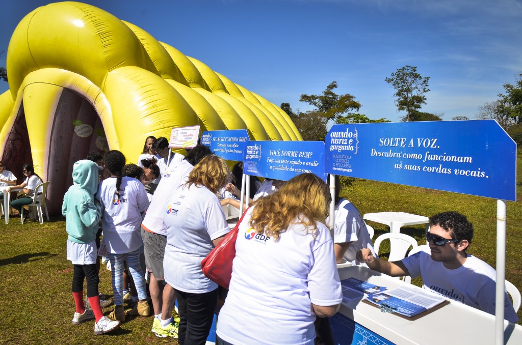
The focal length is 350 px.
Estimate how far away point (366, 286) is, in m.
2.141
